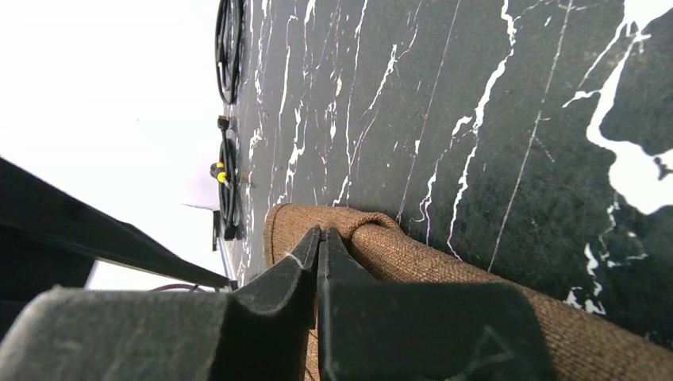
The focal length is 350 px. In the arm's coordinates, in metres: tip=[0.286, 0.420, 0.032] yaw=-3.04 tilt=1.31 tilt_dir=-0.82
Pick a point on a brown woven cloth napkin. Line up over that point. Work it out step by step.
Brown woven cloth napkin: pixel (599, 352)
Where the gripper would land: (355, 232)
Gap right in the image ≈ 0.105 m
Gap up in the image ≈ -0.010 m
Image right, in the arm's axes = (cos(yaw), sin(yaw)) = (cos(-3.04), sin(-3.04)) = (-0.995, -0.101)
Image up, in the arm's axes = (-sin(yaw), cos(yaw)) = (0.101, -0.995)
Move = gap right × image right + gap up × image up = 0.105 × (-0.995, -0.101) + (-0.010) × (0.101, -0.995) = (-0.105, -0.001) m
Target = tip + move = (0.286, 0.420) + (-0.105, -0.001) = (0.181, 0.419) m
Distance to move = √((-0.105)² + (-0.001)²) = 0.105 m
Lined up before the move (within 0.02 m)? 0.105 ≥ 0.02, so no
